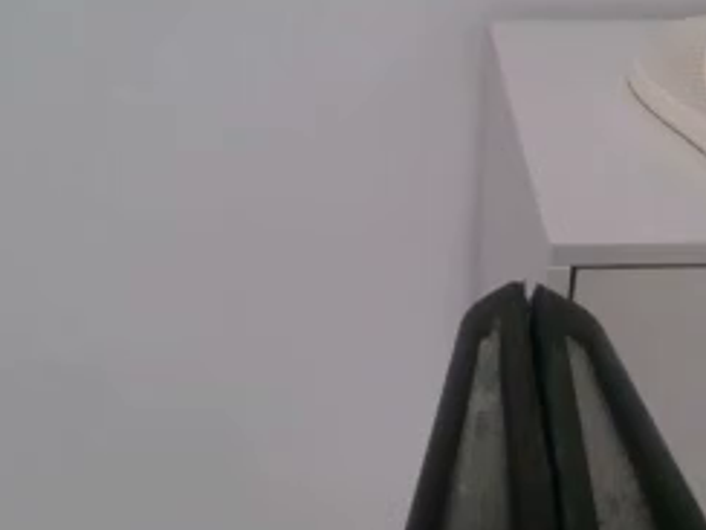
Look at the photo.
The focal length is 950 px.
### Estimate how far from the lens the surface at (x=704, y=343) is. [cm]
Around 32.4 centimeters

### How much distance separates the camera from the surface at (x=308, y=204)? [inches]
Around 23.1 inches

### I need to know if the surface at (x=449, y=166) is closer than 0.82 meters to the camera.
Yes

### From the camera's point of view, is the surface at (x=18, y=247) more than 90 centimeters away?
No

